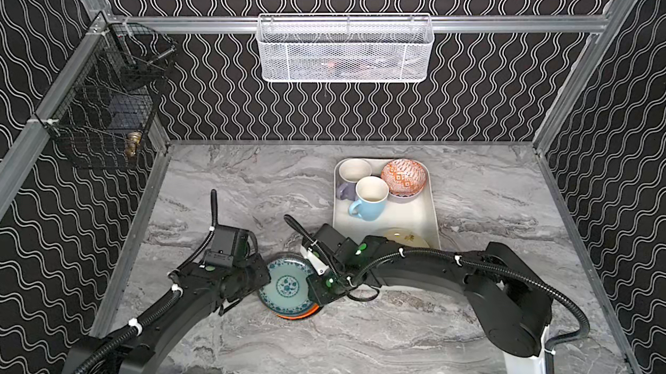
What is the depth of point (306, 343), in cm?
85.5
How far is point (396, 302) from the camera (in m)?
0.911
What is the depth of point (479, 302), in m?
0.486
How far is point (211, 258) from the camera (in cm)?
70.0
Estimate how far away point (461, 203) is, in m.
1.092
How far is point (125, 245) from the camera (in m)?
1.062
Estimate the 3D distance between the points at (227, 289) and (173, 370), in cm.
31.0
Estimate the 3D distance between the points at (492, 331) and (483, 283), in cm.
6.8
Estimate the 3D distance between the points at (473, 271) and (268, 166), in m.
0.768
